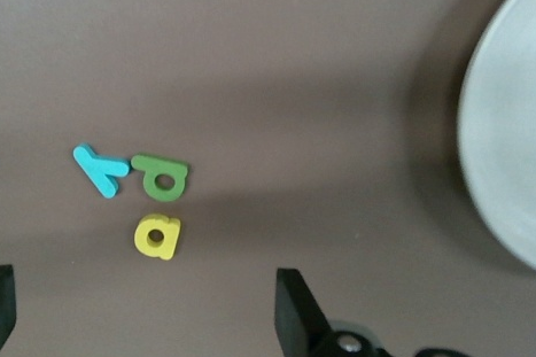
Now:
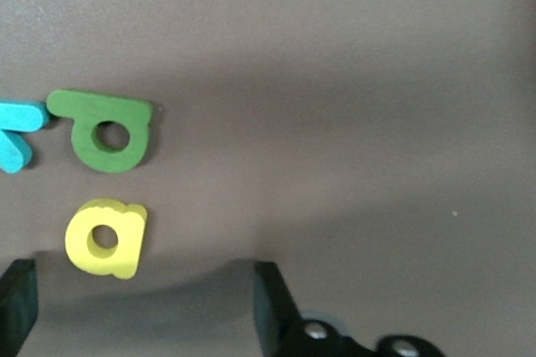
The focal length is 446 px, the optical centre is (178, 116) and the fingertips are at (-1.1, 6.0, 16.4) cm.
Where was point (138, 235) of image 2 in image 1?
[175, 236]
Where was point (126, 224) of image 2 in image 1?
[169, 229]
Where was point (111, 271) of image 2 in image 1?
[159, 255]
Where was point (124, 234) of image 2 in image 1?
[167, 235]
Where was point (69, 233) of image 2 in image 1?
[136, 233]
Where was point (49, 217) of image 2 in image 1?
[126, 222]
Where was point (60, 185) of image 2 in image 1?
[133, 205]
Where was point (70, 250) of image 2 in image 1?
[137, 242]
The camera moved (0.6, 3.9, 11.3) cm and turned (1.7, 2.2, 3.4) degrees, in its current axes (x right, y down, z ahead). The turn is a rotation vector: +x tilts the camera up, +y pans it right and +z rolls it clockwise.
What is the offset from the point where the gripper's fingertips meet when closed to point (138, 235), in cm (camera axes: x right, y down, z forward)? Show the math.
Same point in image 1: (175, 236)
Lens distortion: small
Corrected for the turn = (175, 236) rotated by (-1.7, -2.2, -3.4) degrees = (165, 251)
Shift in x = 165 - 138 = 27 px
Pixels from centre = 165 - 178 = -13 px
Depth = (focal length · move right - pixels from centre · move ahead) / shift = (446 · 0.6 - (-13) · 11.3) / 27 = (267.6 - (-146.9)) / 27 = 414.5 / 27 = 15.4 cm
Right of the camera = (x - centre x) · depth / focal length = (138 - 178) · 15.4 / 446 = -1.4 cm
Down from the camera = (y - centre y) · depth / focal length = (235 - 116) · 15.4 / 446 = 4.1 cm
From the fingertips = (right, down, depth) - fingertips = (-1.4, 4.1, 15.4) - (-1.1, 6.0, 16.4) = (-0.3, -1.9, -1.0) cm
Is that point where the fingertips would close? no
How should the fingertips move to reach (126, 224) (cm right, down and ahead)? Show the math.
Same point in image 1: (169, 229)
Lens distortion: small
Corrected for the turn = (169, 229) rotated by (-1.7, -2.2, -3.4) degrees = (159, 244)
Shift in x = 159 - 126 = 33 px
Pixels from centre = 159 - 178 = -19 px
Depth = (focal length · move right - pixels from centre · move ahead) / shift = (446 · 0.6 - (-19) · 11.3) / 33 = (267.6 - (-214.7)) / 33 = 482.3 / 33 = 14.6 cm
Right of the camera = (x - centre x) · depth / focal length = (126 - 178) · 14.6 / 446 = -1.7 cm
Down from the camera = (y - centre y) · depth / focal length = (224 - 116) · 14.6 / 446 = 3.5 cm
From the fingertips = (right, down, depth) - fingertips = (-1.7, 3.5, 14.6) - (-1.1, 6.0, 16.4) = (-0.6, -2.5, -1.8) cm
Is that point where the fingertips would close? no
